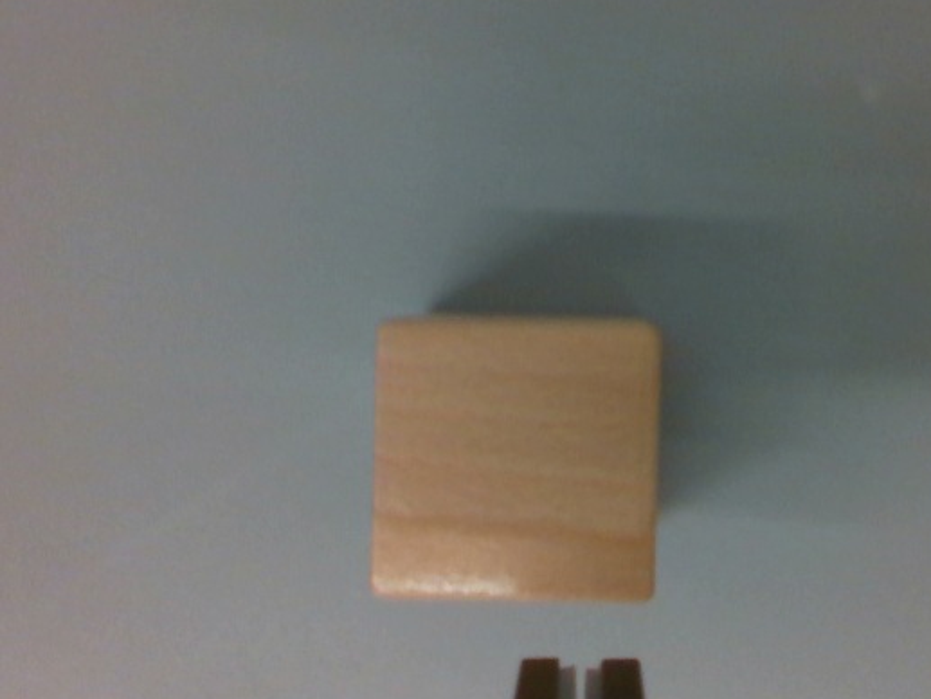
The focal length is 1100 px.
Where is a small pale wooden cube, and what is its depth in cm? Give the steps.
Position in the image: (517, 424)
Opposite edges: (376, 455), (657, 461)
Size in pixels = sqrt((657 - 376)^2 + (461 - 455)^2) = 281 px
Physical size: about 4.4 cm
Depth = focal length * physical size / size in pixels = 1100 * 4.4 / 281 = 17.2 cm
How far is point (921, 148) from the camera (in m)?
0.209
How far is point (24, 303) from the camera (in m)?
0.213
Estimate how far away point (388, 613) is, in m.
0.216
